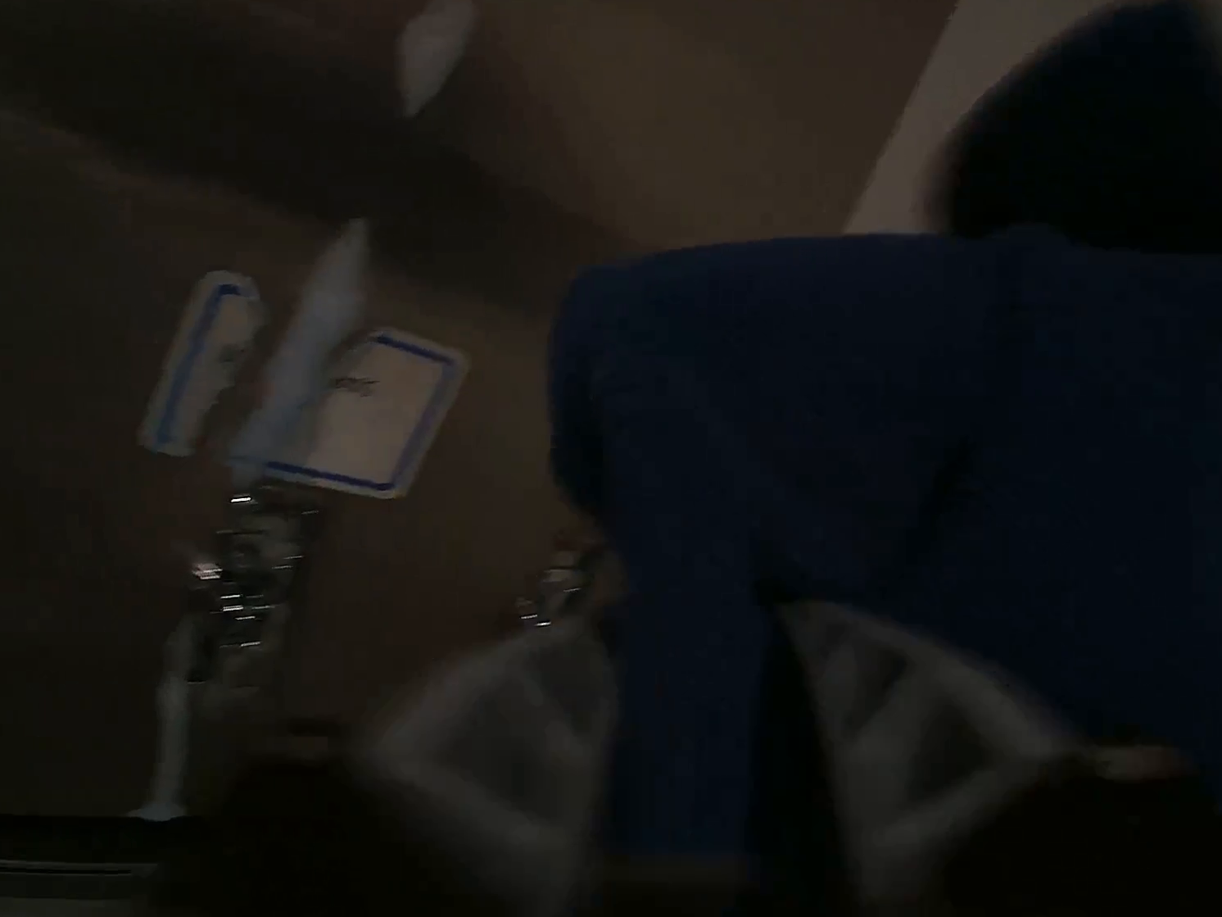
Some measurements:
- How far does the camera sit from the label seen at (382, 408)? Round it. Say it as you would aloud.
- ten inches
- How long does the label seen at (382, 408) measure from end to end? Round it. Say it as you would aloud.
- two inches
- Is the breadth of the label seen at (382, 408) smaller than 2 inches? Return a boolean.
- true
